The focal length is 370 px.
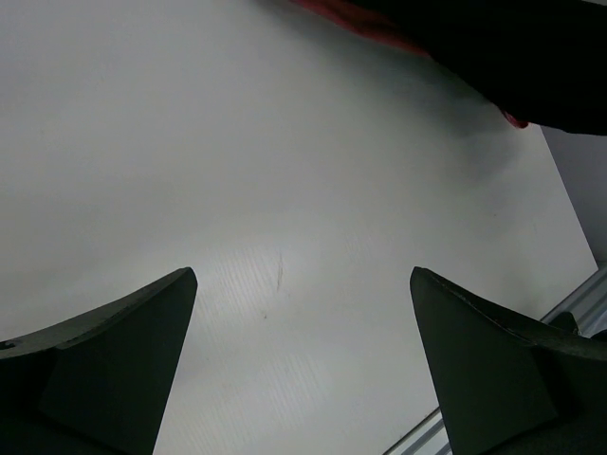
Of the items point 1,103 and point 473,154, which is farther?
point 473,154

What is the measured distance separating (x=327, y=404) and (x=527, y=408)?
0.363 meters

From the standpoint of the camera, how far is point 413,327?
0.472 meters

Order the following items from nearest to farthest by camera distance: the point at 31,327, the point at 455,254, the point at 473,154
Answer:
the point at 31,327 → the point at 455,254 → the point at 473,154

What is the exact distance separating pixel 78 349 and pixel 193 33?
1.393ft

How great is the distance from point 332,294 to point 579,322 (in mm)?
496

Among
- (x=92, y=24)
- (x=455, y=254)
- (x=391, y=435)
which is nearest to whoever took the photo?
(x=92, y=24)

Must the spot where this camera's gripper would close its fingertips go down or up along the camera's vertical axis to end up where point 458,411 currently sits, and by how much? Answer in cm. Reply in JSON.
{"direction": "down", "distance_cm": 3.4}

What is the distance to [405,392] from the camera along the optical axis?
0.449m

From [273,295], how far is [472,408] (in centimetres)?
31.2

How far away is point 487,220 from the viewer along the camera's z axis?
1.875ft

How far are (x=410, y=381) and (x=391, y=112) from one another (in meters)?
0.360

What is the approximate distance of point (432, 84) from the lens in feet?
1.880

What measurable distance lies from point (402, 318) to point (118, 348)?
419 millimetres

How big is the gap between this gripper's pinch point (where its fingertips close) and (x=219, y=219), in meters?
0.254

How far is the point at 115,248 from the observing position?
1.111 feet

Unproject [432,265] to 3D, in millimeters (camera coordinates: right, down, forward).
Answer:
(173, 44, 505)

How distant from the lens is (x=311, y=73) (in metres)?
0.474

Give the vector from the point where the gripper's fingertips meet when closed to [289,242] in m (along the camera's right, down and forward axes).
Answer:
(-0.017, -0.007, 0.267)

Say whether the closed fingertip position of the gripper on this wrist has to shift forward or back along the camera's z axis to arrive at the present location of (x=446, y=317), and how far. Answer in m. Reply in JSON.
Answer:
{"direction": "back", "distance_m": 0.036}

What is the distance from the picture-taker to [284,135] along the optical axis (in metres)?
0.439

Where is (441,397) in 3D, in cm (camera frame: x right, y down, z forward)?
(4.3, 5.3, 11.8)

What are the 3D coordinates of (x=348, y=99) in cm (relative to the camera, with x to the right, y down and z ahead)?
(5.6, -17.9, 49.3)

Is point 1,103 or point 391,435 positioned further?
point 391,435

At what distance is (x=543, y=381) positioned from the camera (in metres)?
0.067

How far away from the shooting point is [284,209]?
0.421 meters

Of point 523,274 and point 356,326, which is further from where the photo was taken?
point 523,274
